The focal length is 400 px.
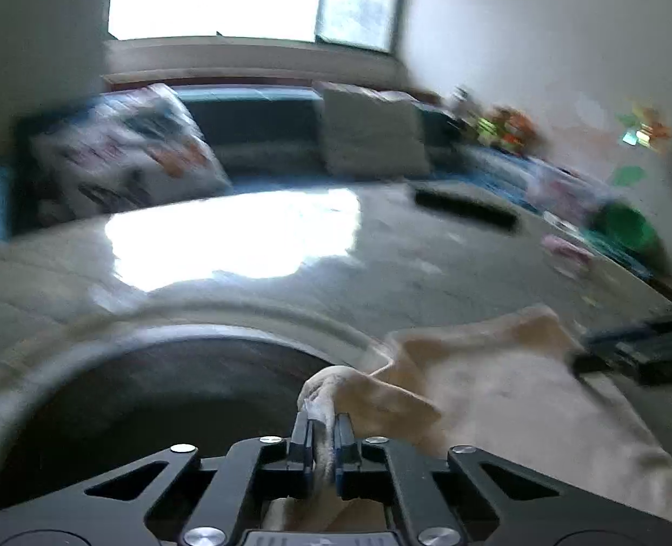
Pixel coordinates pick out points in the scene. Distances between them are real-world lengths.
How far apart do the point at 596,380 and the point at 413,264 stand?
19.9cm

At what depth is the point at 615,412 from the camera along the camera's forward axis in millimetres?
219

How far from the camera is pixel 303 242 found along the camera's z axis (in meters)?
0.390

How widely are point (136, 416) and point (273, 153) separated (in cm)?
176.6

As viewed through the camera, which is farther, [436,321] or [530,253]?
[530,253]

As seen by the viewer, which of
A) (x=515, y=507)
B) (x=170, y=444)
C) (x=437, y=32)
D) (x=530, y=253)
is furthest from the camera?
(x=437, y=32)

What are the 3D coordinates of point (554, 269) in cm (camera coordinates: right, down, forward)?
(26.1, -1.1, 43.4)

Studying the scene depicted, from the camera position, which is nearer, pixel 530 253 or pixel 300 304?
pixel 300 304

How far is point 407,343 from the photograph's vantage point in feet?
0.819

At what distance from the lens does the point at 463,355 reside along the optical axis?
0.253 meters

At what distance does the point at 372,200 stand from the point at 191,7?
239.7cm

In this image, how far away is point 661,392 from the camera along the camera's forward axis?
25.7 centimetres

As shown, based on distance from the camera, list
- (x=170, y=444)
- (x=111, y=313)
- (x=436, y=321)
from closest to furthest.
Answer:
(x=170, y=444) → (x=111, y=313) → (x=436, y=321)

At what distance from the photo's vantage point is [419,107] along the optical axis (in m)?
2.165

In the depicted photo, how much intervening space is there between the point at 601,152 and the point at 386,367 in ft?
6.969

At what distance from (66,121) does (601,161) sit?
2.451 m

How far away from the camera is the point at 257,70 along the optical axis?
230.2 centimetres

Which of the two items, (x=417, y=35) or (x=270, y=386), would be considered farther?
(x=417, y=35)

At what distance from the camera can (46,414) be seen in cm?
17.6

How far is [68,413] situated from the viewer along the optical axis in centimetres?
18.1

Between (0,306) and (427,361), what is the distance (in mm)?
333

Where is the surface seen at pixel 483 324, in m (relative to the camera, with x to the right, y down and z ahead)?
(0.118, 0.039, 0.307)

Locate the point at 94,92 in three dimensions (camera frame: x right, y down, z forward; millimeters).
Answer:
(-1042, -837, 1429)
